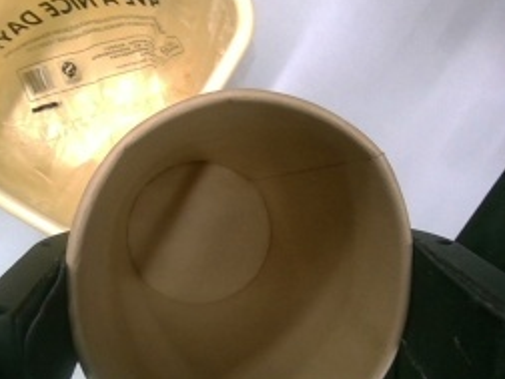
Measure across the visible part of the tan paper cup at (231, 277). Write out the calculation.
Physical size ≈ 6.0 cm
Opposite edges: (71, 277), (407, 277)
Size in pixels = 407 - 71 = 336 px
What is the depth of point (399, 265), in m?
0.079
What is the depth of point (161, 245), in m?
0.158
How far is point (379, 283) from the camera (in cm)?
8.5
